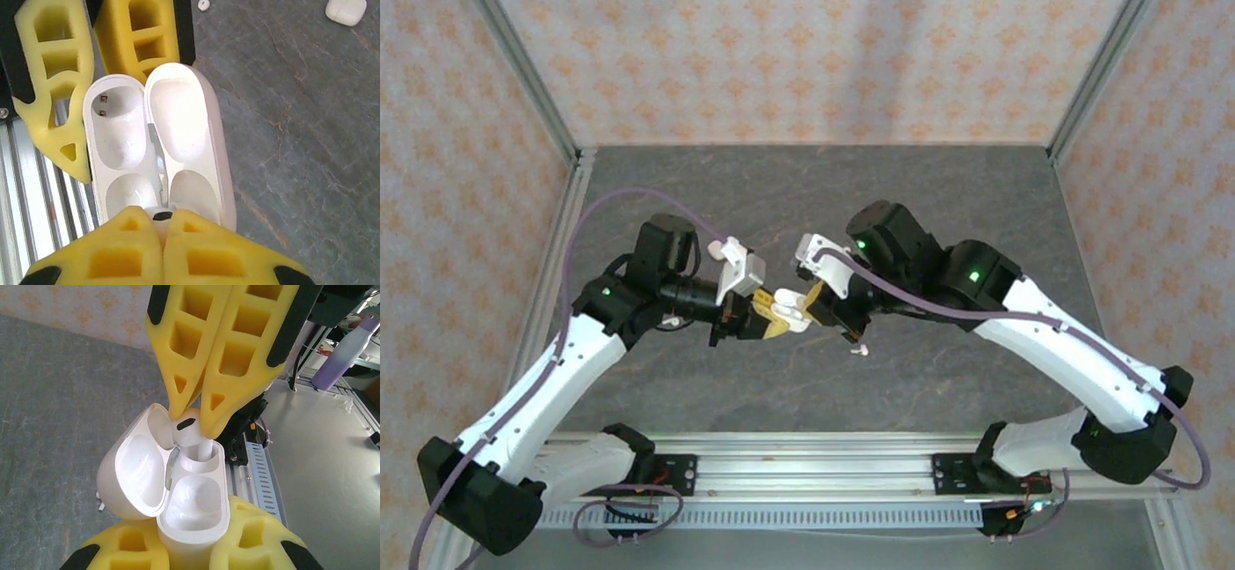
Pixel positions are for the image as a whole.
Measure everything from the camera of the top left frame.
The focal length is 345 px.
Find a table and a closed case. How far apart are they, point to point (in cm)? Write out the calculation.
Table: at (337, 155), depth ≈ 39.1 cm
Closed case: at (346, 8), depth ≈ 43.6 cm
Difference in the image plane ≈ 18.4 cm
Depth difference = 43.6 − 39.1 = 4.5 cm
Straight-line distance = √(difference in the image plane² + depth difference²) = √(18.4² + 4.5²) = 18.9 cm
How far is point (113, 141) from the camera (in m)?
0.109
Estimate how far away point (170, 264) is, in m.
0.065
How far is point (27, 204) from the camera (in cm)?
39.8
